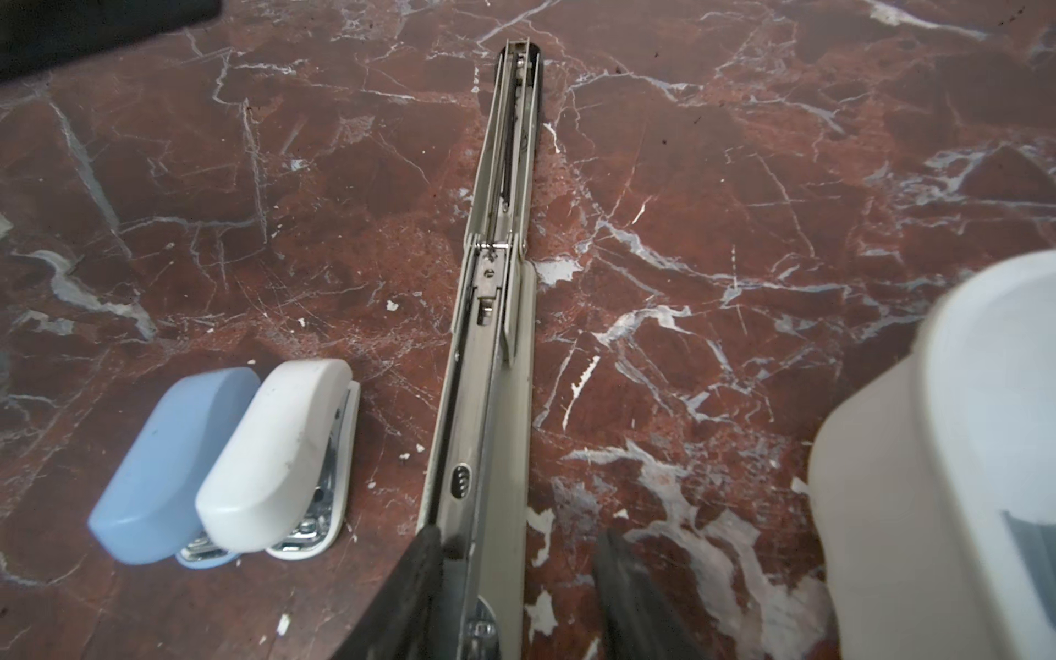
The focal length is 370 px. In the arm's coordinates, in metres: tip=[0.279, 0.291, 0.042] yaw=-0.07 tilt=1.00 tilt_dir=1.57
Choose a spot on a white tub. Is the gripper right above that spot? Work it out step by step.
White tub: pixel (942, 458)
Going straight down, the gripper lands at: (519, 549)
Gap right in the image ≈ 0.081 m
Gap up in the image ≈ 0.011 m
Image right, in the arm's axes = (cos(yaw), sin(yaw)) = (cos(-0.07), sin(-0.07)) = (0.998, -0.070)
Image up, in the arm's axes = (-sin(yaw), cos(yaw)) = (0.070, 0.998)
Move = gap right × image right + gap up × image up = 0.081 × (0.998, -0.070) + 0.011 × (0.070, 0.998) = (0.082, 0.005) m
New position = tip + move = (0.279, 0.291) + (0.082, 0.005) = (0.361, 0.296) m
Length of the move = √(0.082² + 0.005²) = 0.082 m
Lined up (within 0.02 m)? 0.082 ≥ 0.02, so no
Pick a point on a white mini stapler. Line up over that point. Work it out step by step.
White mini stapler: pixel (274, 452)
Going straight down, the gripper lands at: (519, 549)
Gap right in the image ≈ -0.070 m
Gap up in the image ≈ 0.023 m
Image right, in the arm's axes = (cos(yaw), sin(yaw)) = (cos(-0.07), sin(-0.07)) = (0.998, -0.070)
Image up, in the arm's axes = (-sin(yaw), cos(yaw)) = (0.070, 0.998)
Move = gap right × image right + gap up × image up = -0.070 × (0.998, -0.070) + 0.023 × (0.070, 0.998) = (-0.068, 0.028) m
New position = tip + move = (0.279, 0.291) + (-0.068, 0.028) = (0.211, 0.319) m
Length of the move = √((-0.068)² + 0.028²) = 0.074 m
Lined up before the move (within 0.02 m)? 0.074 ≥ 0.02, so no
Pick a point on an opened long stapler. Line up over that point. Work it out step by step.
Opened long stapler: pixel (490, 319)
Going straight down, the gripper lands at: (519, 549)
Gap right in the image ≈ -0.009 m
Gap up in the image ≈ 0.072 m
Image right, in the arm's axes = (cos(yaw), sin(yaw)) = (cos(-0.07), sin(-0.07)) = (0.998, -0.070)
Image up, in the arm's axes = (-sin(yaw), cos(yaw)) = (0.070, 0.998)
Move = gap right × image right + gap up × image up = -0.009 × (0.998, -0.070) + 0.072 × (0.070, 0.998) = (-0.004, 0.072) m
New position = tip + move = (0.279, 0.291) + (-0.004, 0.072) = (0.275, 0.363) m
Length of the move = √((-0.004)² + 0.072²) = 0.072 m
Lined up before the move (within 0.02 m)? 0.072 ≥ 0.02, so no
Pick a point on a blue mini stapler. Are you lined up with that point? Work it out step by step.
Blue mini stapler: pixel (166, 463)
Going straight down, the gripper lands at: (519, 549)
Gap right in the image ≈ -0.102 m
Gap up in the image ≈ 0.021 m
Image right, in the arm's axes = (cos(yaw), sin(yaw)) = (cos(-0.07), sin(-0.07)) = (0.998, -0.070)
Image up, in the arm's axes = (-sin(yaw), cos(yaw)) = (0.070, 0.998)
Move = gap right × image right + gap up × image up = -0.102 × (0.998, -0.070) + 0.021 × (0.070, 0.998) = (-0.100, 0.028) m
New position = tip + move = (0.279, 0.291) + (-0.100, 0.028) = (0.179, 0.319) m
Length of the move = √((-0.100)² + 0.028²) = 0.104 m
Lined up (within 0.02 m)? 0.104 ≥ 0.02, so no
